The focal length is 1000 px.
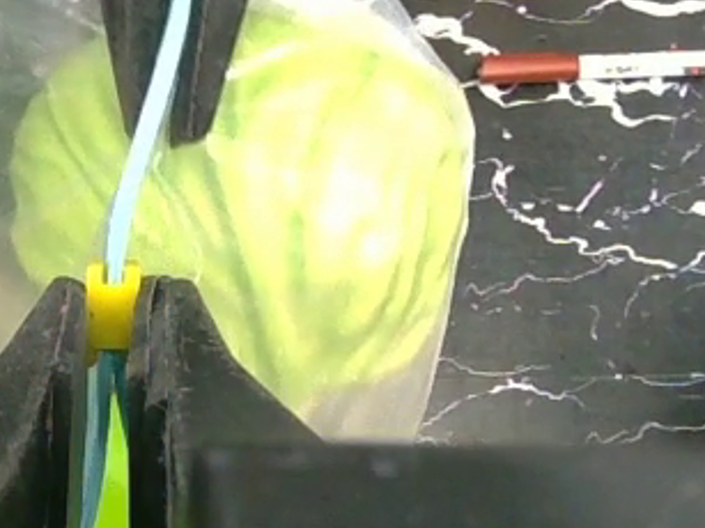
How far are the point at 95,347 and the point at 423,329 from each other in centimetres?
9.8

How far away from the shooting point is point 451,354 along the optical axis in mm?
406

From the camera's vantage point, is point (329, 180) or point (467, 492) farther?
point (329, 180)

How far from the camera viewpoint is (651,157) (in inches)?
17.21

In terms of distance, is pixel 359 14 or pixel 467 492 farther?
pixel 359 14

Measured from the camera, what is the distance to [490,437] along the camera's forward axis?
1.310 feet

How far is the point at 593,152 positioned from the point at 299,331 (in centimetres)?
27.1

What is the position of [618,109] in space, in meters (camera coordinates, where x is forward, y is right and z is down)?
(0.441, 0.110, -0.066)

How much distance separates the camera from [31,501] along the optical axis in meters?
0.071

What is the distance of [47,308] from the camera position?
123mm

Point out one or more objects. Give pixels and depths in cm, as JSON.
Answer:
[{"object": "pale-green cabbage", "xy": [301, 196], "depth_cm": 18.5}, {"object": "marker pen", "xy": [646, 60], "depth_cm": 43.8}]

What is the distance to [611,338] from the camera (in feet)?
1.360

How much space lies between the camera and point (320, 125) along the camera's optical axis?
0.186 meters

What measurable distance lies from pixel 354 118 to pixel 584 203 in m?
0.257

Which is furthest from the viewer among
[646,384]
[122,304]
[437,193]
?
[646,384]

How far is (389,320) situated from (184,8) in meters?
0.083

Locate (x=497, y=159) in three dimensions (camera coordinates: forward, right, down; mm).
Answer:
(430, 58, -44)

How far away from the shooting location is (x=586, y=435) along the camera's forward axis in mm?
403
